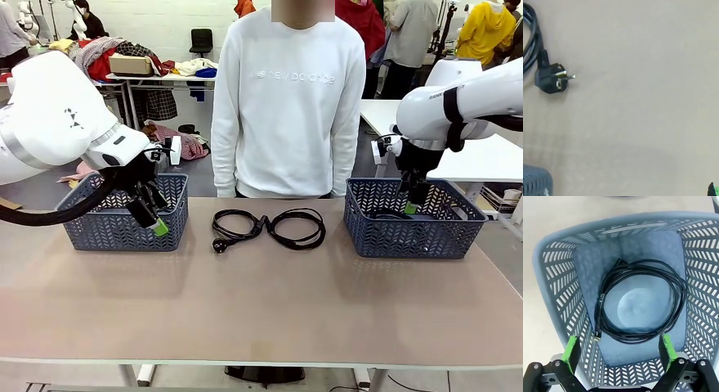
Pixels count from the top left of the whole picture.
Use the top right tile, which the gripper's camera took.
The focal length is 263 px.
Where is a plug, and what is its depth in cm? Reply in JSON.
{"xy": [550, 79], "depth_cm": 30.8}
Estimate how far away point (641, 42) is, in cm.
33.3
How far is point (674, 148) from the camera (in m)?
0.33
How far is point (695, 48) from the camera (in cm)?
33.0
